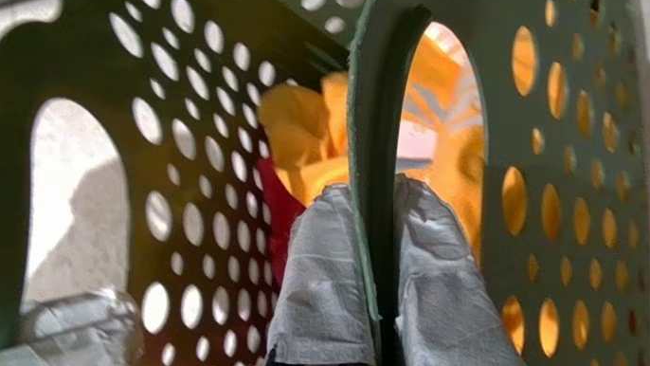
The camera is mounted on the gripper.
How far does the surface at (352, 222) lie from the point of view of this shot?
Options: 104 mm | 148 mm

104 mm

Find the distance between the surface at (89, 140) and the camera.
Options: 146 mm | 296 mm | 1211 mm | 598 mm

598 mm

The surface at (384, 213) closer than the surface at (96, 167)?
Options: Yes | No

Yes

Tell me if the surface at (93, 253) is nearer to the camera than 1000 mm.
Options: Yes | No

Yes

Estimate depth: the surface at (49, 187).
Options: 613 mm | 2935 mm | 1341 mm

613 mm

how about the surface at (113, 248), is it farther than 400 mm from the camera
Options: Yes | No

Yes

